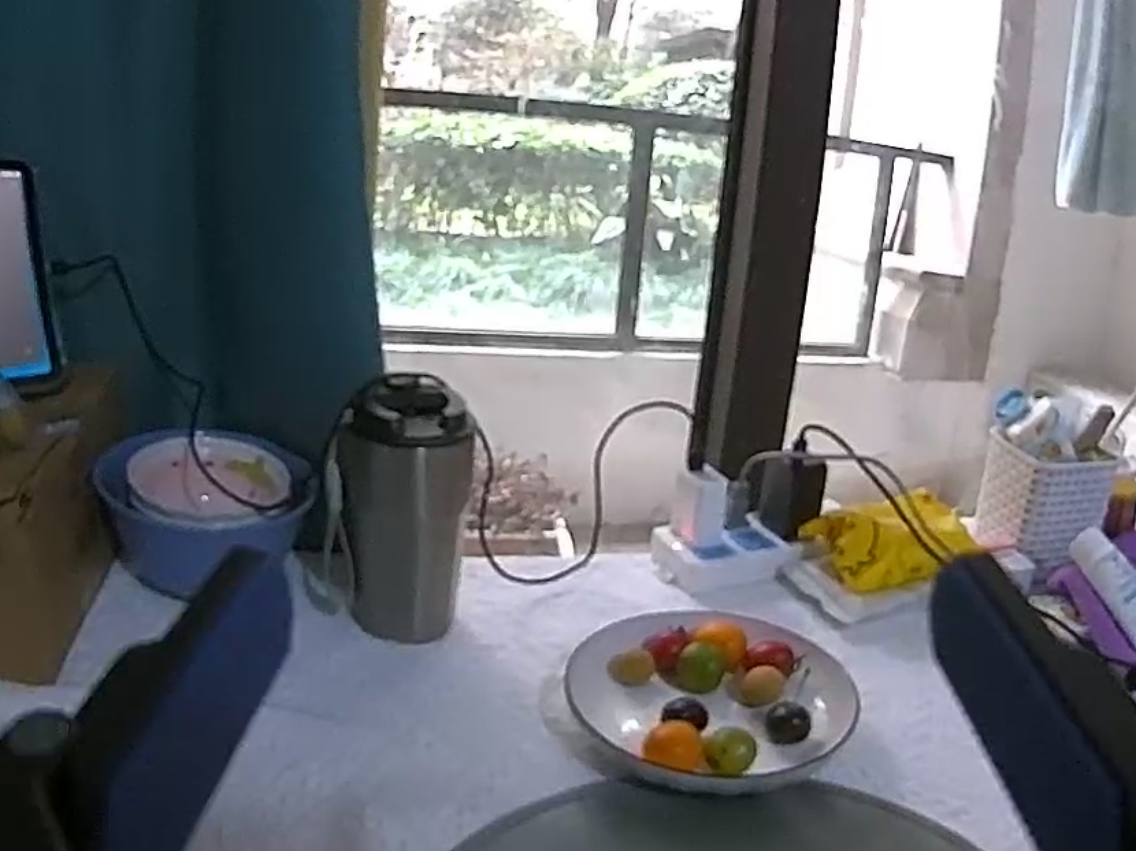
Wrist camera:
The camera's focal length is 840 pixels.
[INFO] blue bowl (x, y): (196, 519)
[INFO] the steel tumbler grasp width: 0.076 m.
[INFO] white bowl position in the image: (823, 743)
